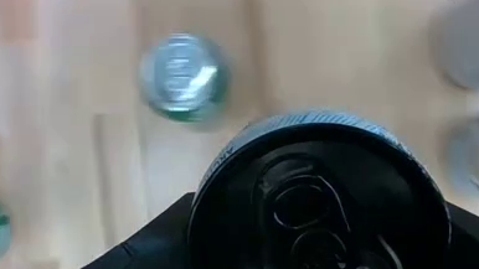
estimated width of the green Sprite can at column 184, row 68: 6.1 cm
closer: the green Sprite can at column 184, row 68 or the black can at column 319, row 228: The black can
